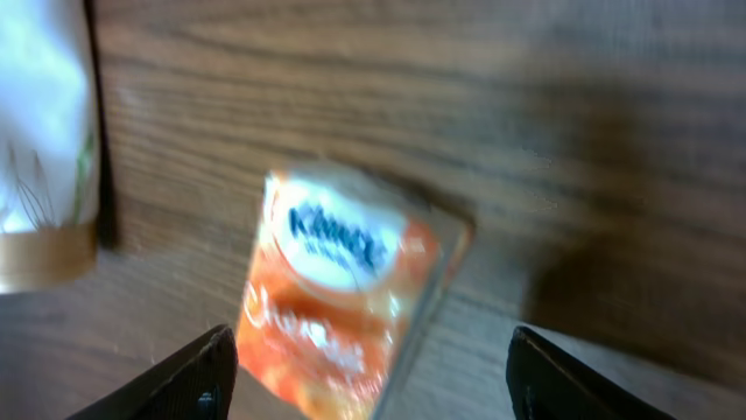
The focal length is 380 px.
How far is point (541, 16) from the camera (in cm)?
8.9
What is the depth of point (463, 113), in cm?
10.1
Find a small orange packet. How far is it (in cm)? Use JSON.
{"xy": [361, 249], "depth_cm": 9.1}
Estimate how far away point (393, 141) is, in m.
0.111
